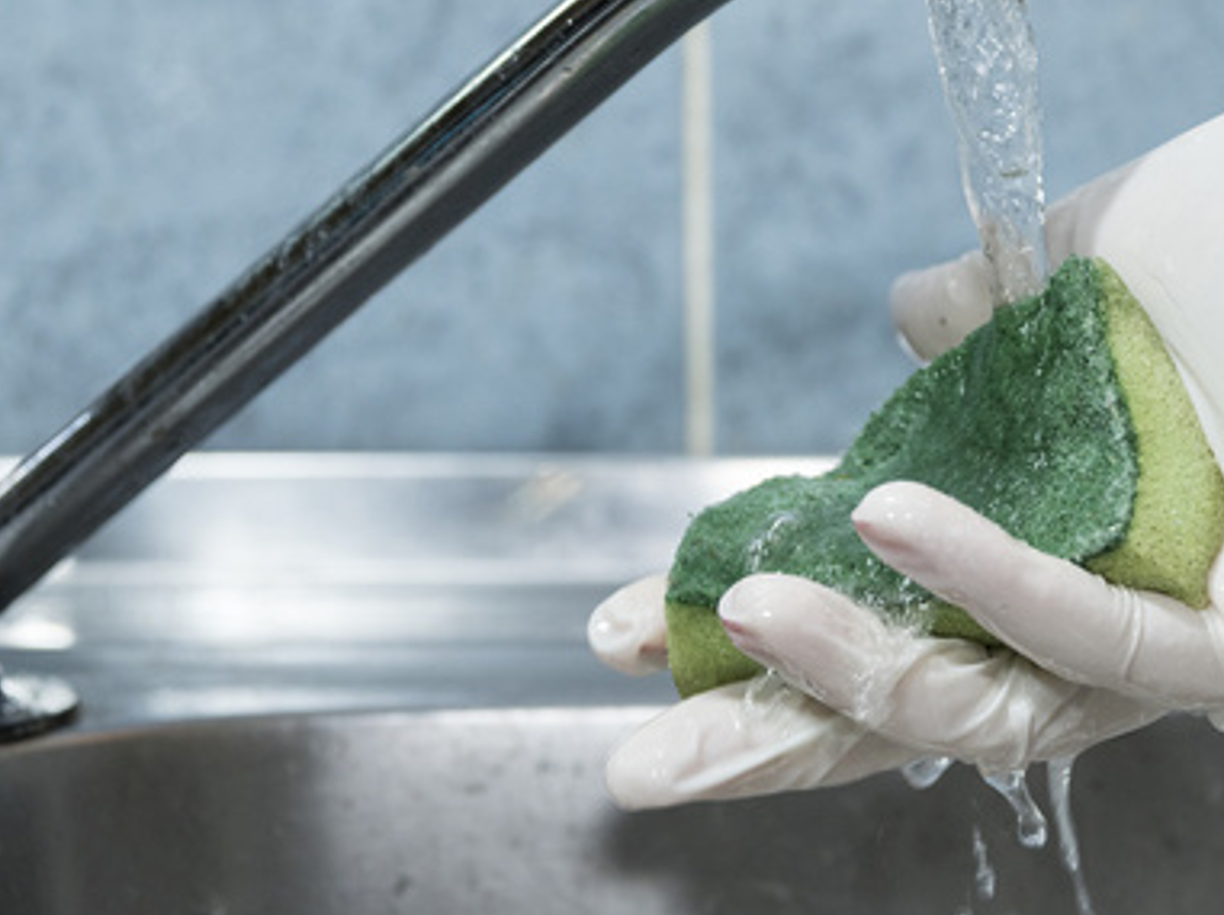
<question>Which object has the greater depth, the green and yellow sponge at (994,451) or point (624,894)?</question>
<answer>point (624,894)</answer>
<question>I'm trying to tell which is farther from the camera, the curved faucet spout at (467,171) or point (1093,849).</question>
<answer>point (1093,849)</answer>
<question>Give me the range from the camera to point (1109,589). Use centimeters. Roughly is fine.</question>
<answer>48 centimetres</answer>
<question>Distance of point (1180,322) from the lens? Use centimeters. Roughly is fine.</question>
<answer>51 centimetres</answer>
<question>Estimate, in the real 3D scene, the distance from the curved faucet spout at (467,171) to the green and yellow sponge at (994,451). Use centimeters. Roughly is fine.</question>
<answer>10 centimetres</answer>
